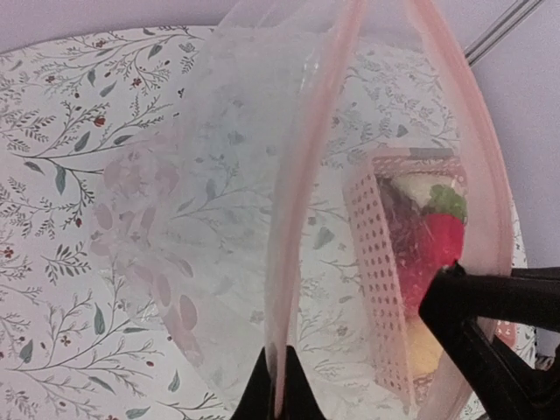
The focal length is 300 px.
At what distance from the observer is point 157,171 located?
32.6 cm

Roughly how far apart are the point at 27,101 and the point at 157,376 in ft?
1.323

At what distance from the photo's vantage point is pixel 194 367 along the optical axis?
0.915 feet

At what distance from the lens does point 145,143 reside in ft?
1.088

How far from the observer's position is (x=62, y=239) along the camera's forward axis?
27.8 cm

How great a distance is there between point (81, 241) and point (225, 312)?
0.180 m

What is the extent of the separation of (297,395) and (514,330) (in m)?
0.421

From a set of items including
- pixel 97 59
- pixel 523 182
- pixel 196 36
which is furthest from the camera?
pixel 523 182

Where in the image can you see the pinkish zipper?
[302, 192]

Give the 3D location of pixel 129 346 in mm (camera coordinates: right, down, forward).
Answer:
(-158, 149, 268)

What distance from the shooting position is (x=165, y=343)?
0.916 feet

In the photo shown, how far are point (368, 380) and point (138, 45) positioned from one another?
1.833 feet

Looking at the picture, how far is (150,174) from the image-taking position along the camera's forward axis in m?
0.323

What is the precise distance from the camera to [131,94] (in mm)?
344

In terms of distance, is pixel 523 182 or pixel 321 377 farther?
pixel 523 182

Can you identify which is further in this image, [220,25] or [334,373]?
[220,25]

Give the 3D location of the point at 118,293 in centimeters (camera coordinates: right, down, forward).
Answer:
(-17.0, 9.4, 28.1)

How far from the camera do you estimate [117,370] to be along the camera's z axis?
256mm
